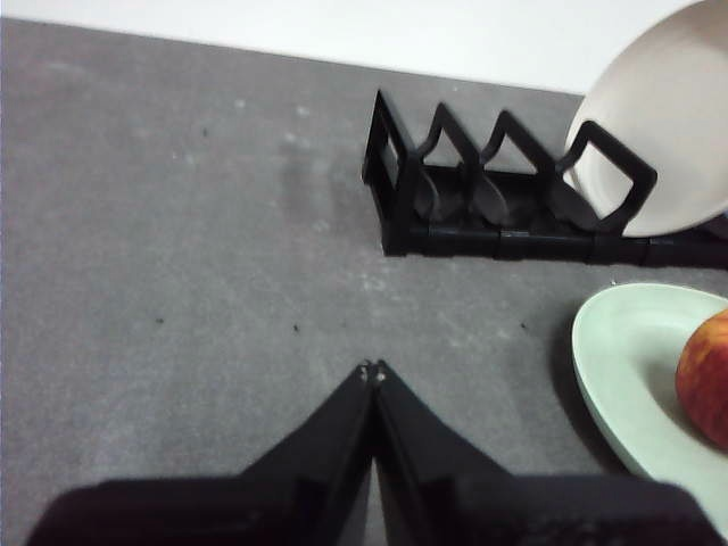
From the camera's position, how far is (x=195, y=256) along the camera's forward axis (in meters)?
0.322

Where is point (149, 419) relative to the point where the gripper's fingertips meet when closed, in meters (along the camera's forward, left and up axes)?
(0.096, 0.098, -0.037)

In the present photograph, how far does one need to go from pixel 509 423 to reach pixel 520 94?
1.912 ft

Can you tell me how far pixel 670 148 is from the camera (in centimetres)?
42.2

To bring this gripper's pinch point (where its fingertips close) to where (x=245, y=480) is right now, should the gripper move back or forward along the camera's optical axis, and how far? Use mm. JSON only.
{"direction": "back", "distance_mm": 75}

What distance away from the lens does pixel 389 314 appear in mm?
314

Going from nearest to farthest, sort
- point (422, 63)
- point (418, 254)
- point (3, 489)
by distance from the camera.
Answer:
point (3, 489) < point (418, 254) < point (422, 63)

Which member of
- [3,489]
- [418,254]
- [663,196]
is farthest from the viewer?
[663,196]

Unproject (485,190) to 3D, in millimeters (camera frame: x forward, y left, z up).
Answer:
(412, -90, 67)

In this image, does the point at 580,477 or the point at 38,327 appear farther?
the point at 38,327

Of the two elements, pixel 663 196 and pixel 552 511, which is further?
pixel 663 196

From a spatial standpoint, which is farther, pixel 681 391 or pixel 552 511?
pixel 681 391

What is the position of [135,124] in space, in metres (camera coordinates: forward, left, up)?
(0.445, 0.203, 0.128)

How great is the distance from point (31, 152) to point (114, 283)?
6.61 inches

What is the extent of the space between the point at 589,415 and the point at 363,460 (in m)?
0.212

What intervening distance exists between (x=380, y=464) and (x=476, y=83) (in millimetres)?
711

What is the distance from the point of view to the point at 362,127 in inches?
21.00

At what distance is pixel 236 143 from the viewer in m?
0.452

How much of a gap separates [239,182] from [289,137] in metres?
0.102

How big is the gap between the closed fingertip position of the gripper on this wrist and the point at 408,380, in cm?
14.6

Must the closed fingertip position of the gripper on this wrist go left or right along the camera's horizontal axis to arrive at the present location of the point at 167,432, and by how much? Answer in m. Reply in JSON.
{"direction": "left", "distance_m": 0.089}

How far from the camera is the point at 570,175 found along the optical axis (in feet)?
1.566

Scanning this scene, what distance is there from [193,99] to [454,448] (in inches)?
19.86

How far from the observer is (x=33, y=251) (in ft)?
0.980

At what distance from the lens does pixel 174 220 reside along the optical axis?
347 millimetres

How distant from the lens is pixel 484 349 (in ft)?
0.999

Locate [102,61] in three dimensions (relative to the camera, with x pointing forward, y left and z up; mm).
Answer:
(542, 282, 222)
